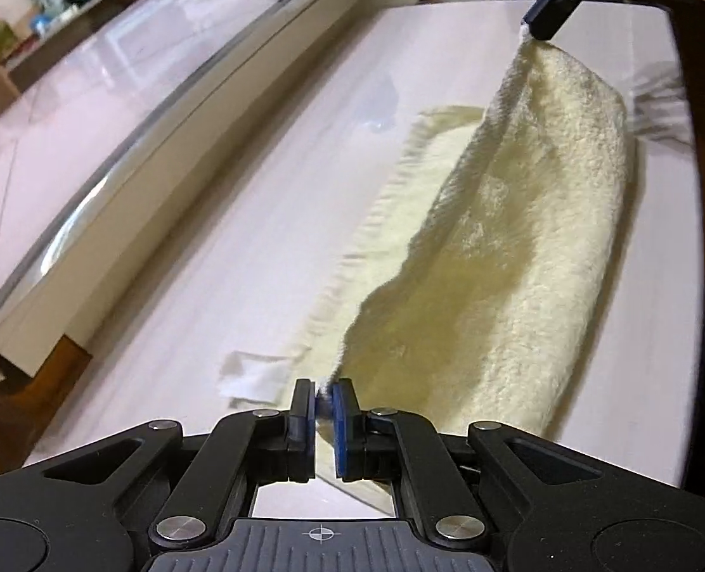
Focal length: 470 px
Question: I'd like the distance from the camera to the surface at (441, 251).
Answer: 21 centimeters

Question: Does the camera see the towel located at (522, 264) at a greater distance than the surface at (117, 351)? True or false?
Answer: False

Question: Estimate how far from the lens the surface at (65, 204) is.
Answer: 31 centimeters

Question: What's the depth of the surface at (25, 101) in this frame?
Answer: 70 centimeters

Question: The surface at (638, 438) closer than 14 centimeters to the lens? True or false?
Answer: False

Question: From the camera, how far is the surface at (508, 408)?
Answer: 20 centimeters

